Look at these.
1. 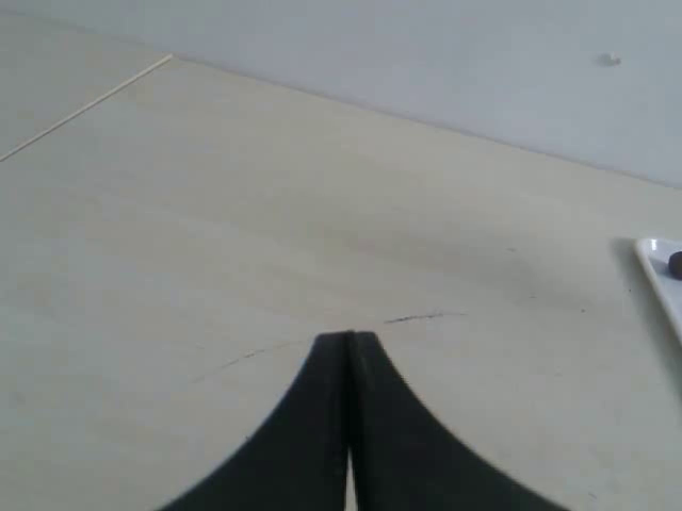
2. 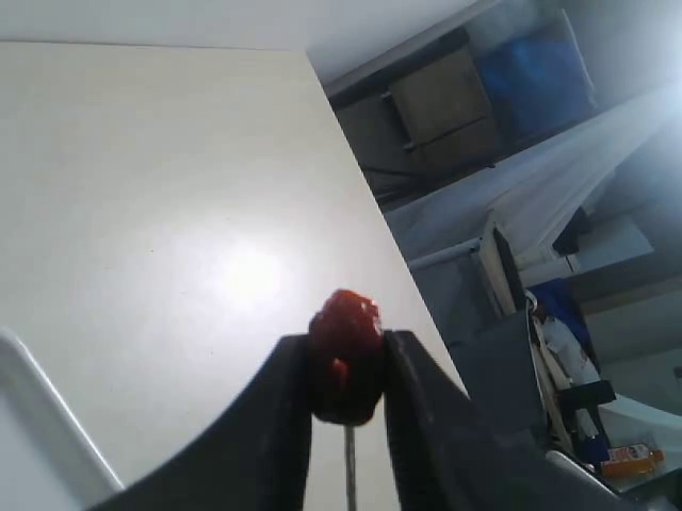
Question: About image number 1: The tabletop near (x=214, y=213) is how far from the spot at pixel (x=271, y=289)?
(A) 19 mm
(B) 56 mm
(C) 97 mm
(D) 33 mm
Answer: (C)

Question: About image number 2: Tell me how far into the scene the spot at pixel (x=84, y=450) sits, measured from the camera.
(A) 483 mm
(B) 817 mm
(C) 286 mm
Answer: (C)

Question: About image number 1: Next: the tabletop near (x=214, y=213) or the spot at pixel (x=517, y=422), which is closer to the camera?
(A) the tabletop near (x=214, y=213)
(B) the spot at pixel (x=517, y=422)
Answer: (B)

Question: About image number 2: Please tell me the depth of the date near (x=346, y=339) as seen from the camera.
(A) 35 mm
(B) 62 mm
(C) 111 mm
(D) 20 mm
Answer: (C)

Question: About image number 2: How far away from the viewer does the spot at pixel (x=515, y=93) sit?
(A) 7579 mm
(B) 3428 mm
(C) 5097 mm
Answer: (B)

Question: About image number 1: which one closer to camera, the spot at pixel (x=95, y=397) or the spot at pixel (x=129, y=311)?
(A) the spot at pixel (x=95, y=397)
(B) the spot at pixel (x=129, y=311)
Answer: (A)

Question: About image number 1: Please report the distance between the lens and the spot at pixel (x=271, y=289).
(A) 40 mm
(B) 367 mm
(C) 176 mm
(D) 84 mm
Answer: (B)

